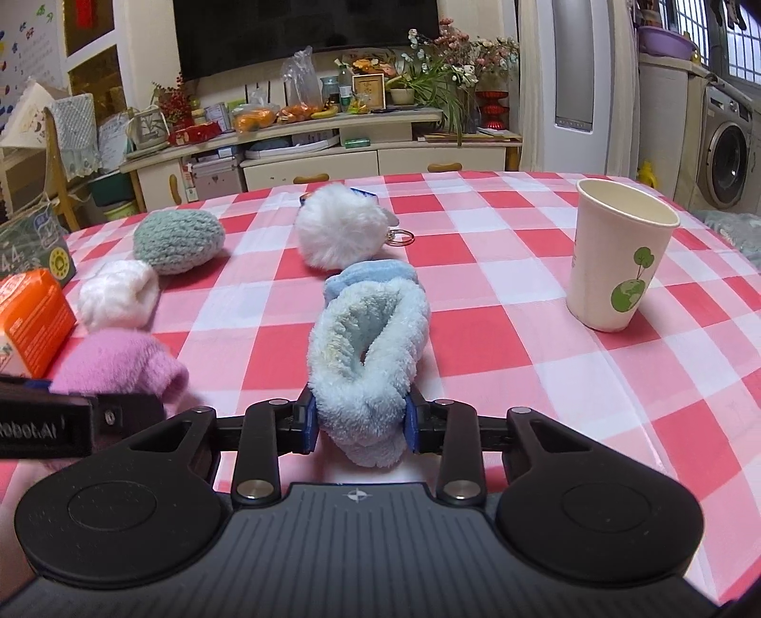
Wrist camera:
the white pompom at pixel [342, 226], width

6.4 cm.

How distant is the green knitted ball at pixel [175, 241] from the white pompom at pixel [342, 226]?

14.2 cm.

